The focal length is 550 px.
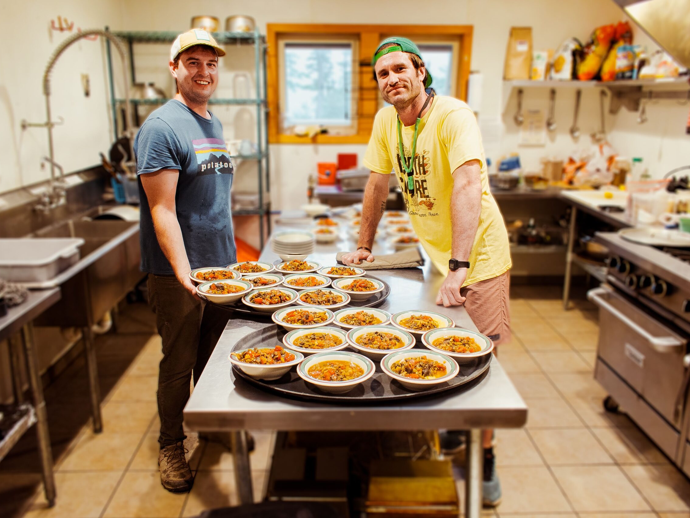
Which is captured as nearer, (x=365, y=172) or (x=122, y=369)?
(x=122, y=369)

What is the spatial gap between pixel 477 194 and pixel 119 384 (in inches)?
116

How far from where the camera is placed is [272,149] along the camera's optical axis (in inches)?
205

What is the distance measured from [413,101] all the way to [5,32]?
8.87 feet

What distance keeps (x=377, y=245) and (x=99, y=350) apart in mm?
2527

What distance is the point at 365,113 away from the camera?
5207mm

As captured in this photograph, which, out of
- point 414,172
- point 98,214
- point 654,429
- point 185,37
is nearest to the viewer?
point 185,37

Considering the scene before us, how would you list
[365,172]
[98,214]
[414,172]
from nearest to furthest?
1. [414,172]
2. [98,214]
3. [365,172]

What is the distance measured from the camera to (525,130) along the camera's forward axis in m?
5.33

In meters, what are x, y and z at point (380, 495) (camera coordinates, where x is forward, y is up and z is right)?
(1.99, -0.86, 0.13)

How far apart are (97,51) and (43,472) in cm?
302

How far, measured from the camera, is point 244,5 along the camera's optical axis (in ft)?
15.9

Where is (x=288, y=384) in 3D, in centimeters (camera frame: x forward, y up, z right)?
(97, -22, -10)

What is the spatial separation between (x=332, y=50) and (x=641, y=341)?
12.1 ft

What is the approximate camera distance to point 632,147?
4.96 m

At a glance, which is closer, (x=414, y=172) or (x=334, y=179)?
(x=414, y=172)

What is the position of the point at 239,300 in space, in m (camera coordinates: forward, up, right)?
(1.15, -0.09, -0.22)

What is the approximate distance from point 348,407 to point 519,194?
164 inches

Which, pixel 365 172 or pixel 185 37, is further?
pixel 365 172

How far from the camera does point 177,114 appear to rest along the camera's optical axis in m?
0.85

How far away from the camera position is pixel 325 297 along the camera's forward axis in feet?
4.13

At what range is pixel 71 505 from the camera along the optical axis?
241 centimetres

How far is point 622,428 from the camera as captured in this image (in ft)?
10.2
